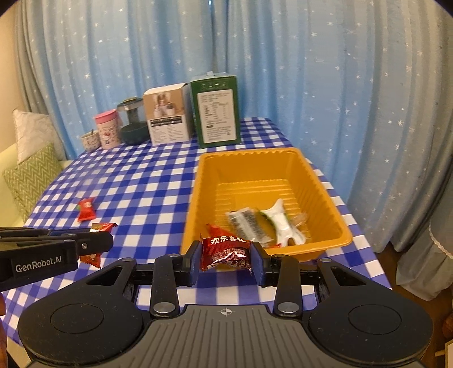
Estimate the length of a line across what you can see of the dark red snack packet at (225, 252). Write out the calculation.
True span ~ 2.0 cm
Edges: (225, 235), (225, 264)
Span in the image = 264 - 235 = 29 px
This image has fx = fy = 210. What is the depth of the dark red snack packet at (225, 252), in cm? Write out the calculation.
Depth = focal length * true span / span in the image = 210 * 2.0 / 29 = 14.5 cm
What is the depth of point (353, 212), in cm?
106.3
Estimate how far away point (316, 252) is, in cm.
26.6
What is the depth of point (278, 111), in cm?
83.9
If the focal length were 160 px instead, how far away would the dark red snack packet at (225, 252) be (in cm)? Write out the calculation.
Depth = focal length * true span / span in the image = 160 * 2.0 / 29 = 11.0 cm
